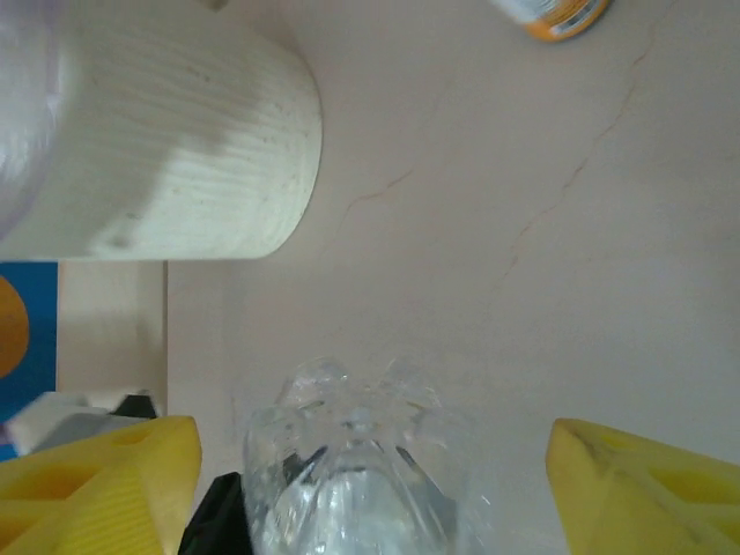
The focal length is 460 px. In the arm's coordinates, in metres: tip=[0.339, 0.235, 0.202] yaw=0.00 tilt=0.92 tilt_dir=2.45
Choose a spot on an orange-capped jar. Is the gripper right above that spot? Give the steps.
Orange-capped jar: pixel (550, 20)
Where the gripper would land: (641, 364)
Error right in the image ~ -0.028 m
Error up in the image ~ 0.178 m
Image right, in the arm's axes = (cos(yaw), sin(yaw)) = (cos(0.00), sin(0.00)) = (1.000, 0.000)
Image up, in the arm's axes = (-sin(yaw), cos(yaw)) = (0.000, 1.000)
Move = error right * image right + error up * image up = -0.028 * (1.000, 0.000) + 0.178 * (0.000, 1.000) = (-0.028, 0.178) m
Goal = tip + move = (0.339, 0.235) + (-0.028, 0.178) = (0.311, 0.413) m
Distance to move = sqrt((-0.028)**2 + 0.178**2) = 0.180 m
Lined up (within 0.02 m)? 0.180 >= 0.02, so no
